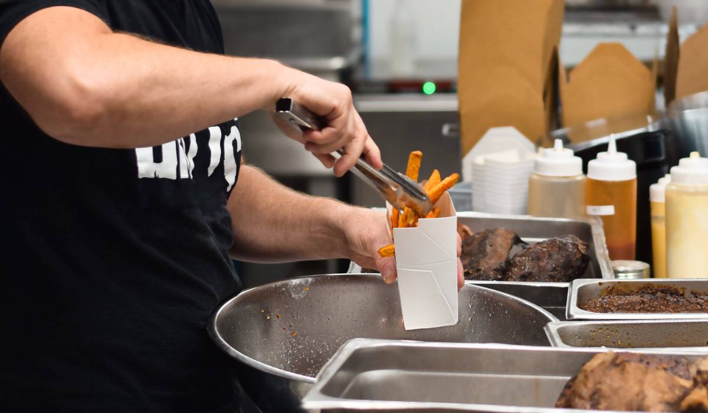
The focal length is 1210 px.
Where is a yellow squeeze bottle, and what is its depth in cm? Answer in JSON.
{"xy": [658, 225], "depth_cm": 209.3}
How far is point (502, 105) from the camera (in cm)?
256.1
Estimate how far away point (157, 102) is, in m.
1.46
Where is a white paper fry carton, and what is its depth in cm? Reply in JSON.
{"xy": [428, 268], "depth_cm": 166.3}
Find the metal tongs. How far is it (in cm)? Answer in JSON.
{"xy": [361, 169], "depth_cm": 166.7}
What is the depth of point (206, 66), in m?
1.50
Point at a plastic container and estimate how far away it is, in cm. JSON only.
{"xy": [613, 200], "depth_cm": 215.8}
